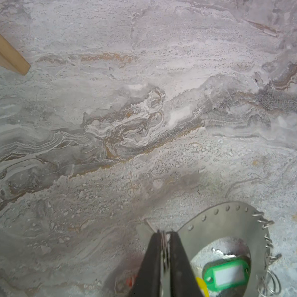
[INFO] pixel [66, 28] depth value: 23 cm.
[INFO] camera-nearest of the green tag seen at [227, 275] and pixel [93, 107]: The green tag seen at [227, 275].
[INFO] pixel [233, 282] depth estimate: 16 cm.
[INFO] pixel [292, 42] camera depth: 22 cm.
